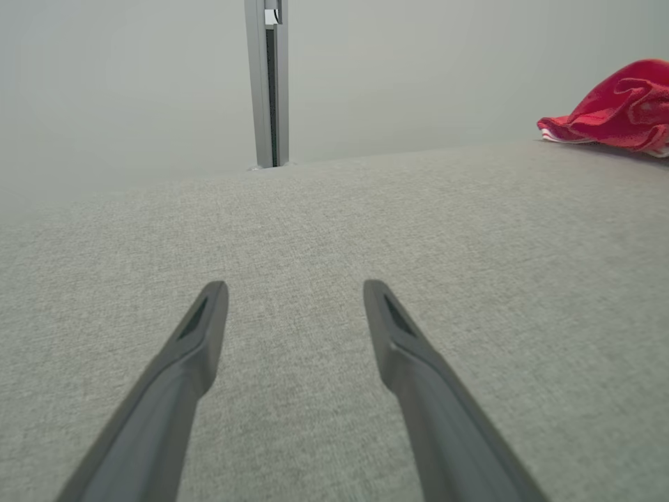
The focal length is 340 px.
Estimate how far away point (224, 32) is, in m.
0.53
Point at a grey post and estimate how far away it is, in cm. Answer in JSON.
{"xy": [268, 84], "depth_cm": 59.7}
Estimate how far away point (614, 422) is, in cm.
11.8
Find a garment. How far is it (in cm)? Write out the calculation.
Pixel: (645, 104)
Endpoints: (642, 152), (657, 59)
Size in the image = sqrt((657 - 642)^2 + (152 - 59)^2) = 94 px
True size: about 8.9 cm
Depth = focal length * true size / size in the image = 340 * 8.9 / 94 = 32.2 cm
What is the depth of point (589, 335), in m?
0.15
